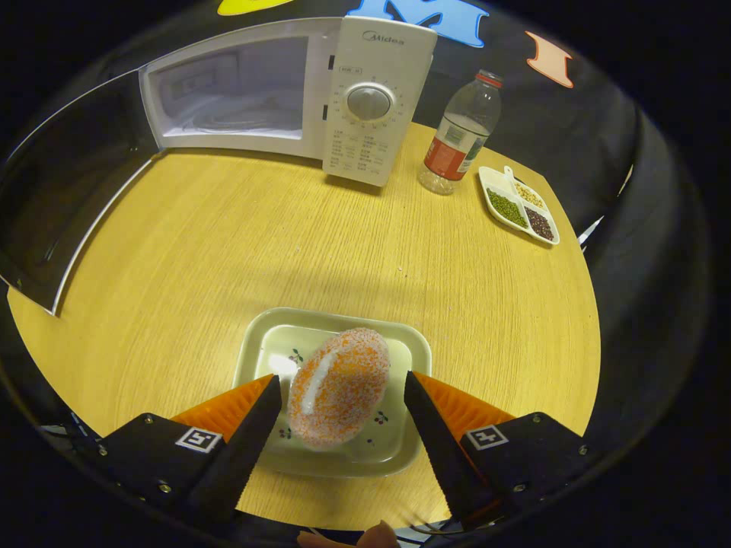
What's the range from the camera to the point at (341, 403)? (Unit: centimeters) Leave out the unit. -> 12.8
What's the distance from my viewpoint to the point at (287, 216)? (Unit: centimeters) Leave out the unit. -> 25.1
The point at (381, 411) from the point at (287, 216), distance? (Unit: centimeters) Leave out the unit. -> 23.5
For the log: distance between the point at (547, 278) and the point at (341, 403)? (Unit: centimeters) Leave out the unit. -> 32.5
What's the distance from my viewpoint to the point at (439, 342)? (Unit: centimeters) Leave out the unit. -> 20.9
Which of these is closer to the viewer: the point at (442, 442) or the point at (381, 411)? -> point at (442, 442)
